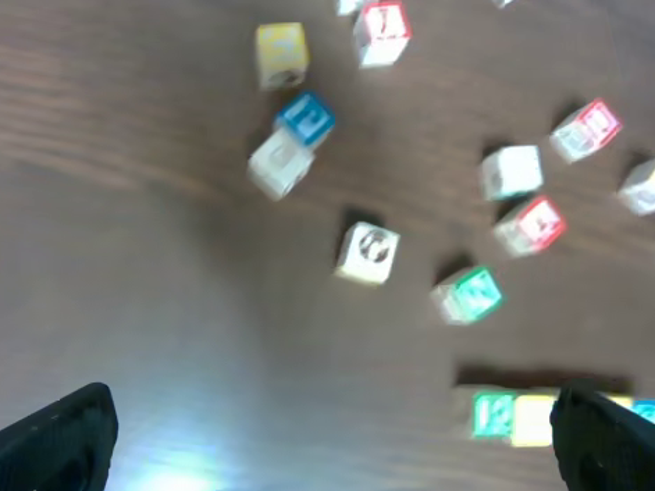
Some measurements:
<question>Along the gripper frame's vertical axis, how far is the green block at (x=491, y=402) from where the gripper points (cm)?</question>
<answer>Move the gripper 14.9 cm down.</answer>
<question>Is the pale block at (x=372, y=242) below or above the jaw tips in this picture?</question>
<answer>The pale block at (x=372, y=242) appears above the jaw tips in the picture.</answer>
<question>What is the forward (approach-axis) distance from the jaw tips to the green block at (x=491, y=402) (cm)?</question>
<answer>15.3 cm ahead.</answer>
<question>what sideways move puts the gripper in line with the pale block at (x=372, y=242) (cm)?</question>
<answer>Close to 2.7 cm right.</answer>
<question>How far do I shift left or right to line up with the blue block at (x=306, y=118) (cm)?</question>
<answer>Best guess: 1.5 cm left.</answer>
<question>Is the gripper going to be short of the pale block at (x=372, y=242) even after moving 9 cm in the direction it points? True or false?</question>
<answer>true</answer>
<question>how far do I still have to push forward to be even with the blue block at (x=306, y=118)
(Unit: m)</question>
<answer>Something like 0.235 m.</answer>
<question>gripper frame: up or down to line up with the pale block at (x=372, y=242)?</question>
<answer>The gripper should go down.</answer>
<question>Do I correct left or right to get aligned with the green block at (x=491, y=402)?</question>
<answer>It's right for the green block at (x=491, y=402).</answer>
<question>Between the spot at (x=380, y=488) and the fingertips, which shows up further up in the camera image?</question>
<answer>The fingertips are further up in the camera image.</answer>
